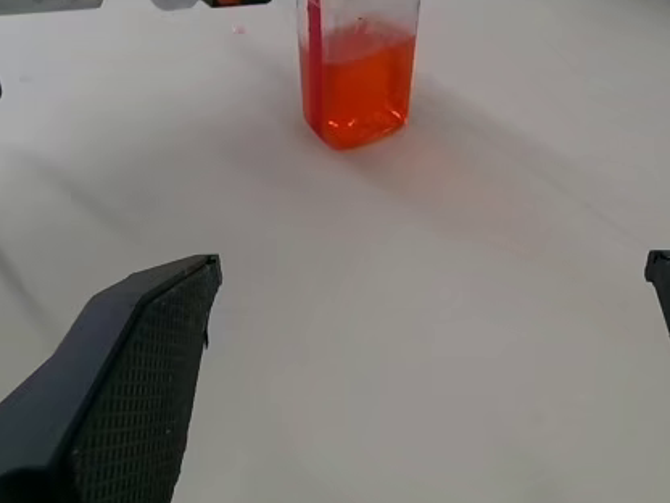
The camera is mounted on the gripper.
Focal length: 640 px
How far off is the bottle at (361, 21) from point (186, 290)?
0.235m
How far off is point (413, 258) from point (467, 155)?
0.085m
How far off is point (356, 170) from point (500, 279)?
0.100m
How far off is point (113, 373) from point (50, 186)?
0.295m
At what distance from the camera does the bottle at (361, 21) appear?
0.294m
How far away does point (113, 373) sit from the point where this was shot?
0.068m
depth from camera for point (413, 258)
0.297m
